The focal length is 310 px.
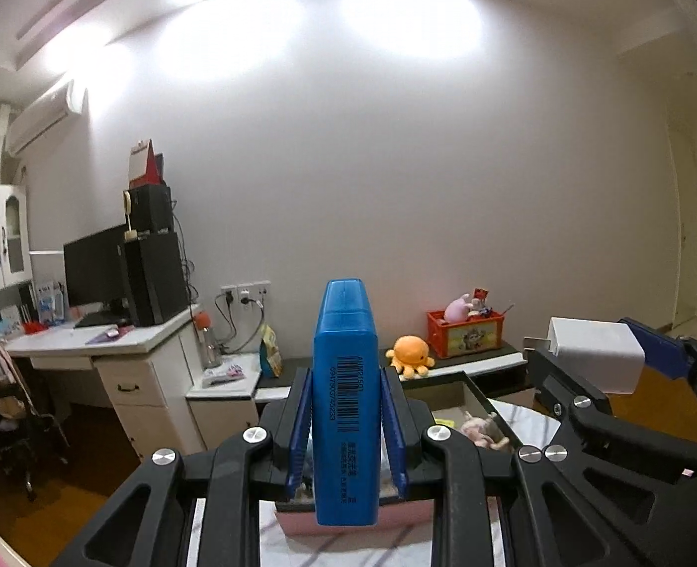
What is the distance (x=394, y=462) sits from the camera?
0.232ft

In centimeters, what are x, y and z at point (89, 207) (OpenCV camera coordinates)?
(-146.9, -45.2, 123.7)

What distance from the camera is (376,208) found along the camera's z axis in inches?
53.27

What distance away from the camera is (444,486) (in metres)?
0.056

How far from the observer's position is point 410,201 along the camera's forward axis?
1.359 metres

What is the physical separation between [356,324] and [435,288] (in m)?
1.385

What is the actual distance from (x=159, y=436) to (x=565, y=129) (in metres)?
2.587

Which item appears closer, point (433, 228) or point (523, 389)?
point (523, 389)

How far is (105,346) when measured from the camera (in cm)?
83.7

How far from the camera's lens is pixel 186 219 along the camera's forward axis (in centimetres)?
129.9

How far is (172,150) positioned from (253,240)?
2.128 ft

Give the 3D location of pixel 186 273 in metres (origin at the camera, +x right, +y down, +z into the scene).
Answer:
(-0.785, -0.057, 1.337)

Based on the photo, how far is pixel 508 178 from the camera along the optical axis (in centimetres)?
136.6

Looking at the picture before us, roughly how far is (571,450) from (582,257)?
6.476ft

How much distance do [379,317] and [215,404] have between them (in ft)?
2.727

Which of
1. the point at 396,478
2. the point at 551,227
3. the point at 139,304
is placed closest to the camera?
the point at 396,478

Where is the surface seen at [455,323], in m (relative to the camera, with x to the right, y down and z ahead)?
(0.459, 0.169, 1.248)

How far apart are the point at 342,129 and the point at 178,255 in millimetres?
941

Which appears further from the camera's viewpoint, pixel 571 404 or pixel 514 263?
pixel 514 263

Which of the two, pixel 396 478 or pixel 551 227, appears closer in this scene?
pixel 396 478

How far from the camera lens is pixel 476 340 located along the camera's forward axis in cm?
126.5

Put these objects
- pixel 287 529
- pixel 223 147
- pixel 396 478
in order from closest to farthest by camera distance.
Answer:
pixel 396 478 < pixel 287 529 < pixel 223 147

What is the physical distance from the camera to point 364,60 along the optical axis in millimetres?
1219
